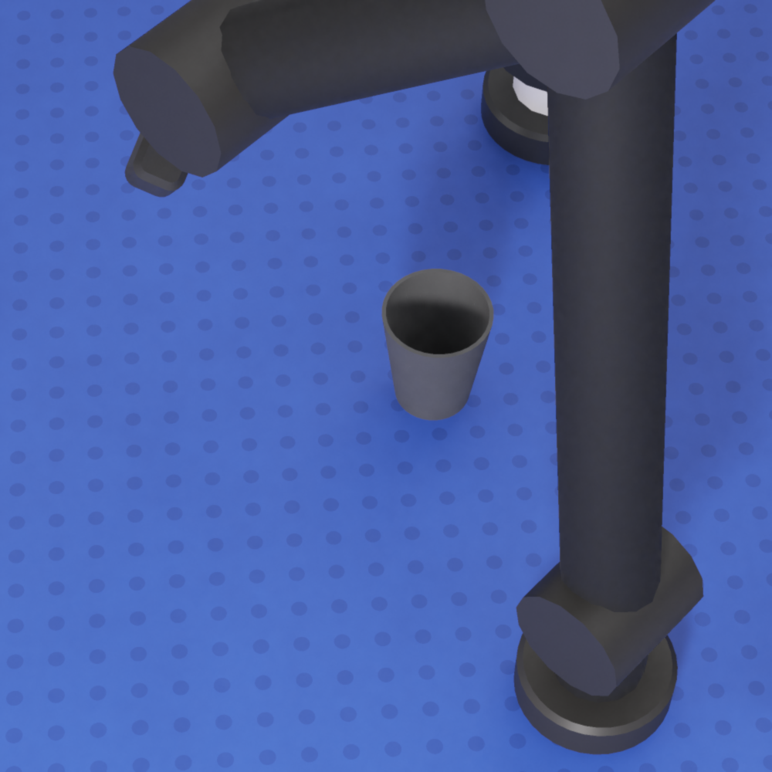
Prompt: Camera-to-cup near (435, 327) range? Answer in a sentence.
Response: Measured from the camera, the cup near (435, 327) is 1.65 m away.

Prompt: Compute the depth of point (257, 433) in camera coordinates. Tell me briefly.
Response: In camera coordinates, point (257, 433) has a depth of 1.63 m.

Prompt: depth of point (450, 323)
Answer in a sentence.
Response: From where the picture was taken, point (450, 323) is about 1.64 m away.

